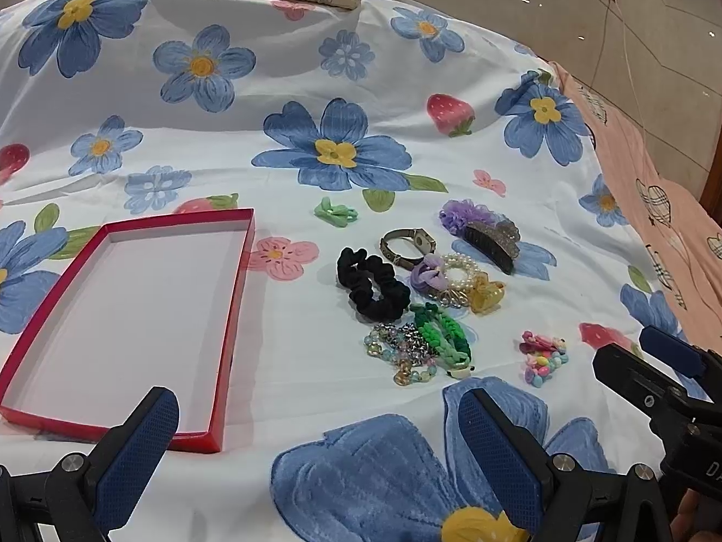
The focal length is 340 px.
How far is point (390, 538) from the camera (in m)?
0.148
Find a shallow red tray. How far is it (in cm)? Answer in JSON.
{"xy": [236, 285], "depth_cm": 28.4}
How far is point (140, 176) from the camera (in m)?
0.461
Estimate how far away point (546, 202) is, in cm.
57.2
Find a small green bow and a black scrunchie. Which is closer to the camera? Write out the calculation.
Small green bow: at (334, 211), depth: about 41.6 cm
Black scrunchie: at (374, 285), depth: about 32.2 cm
Comparison: 32.2 < 41.6
Closer: black scrunchie
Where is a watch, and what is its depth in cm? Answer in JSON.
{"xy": [407, 244], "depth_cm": 40.0}
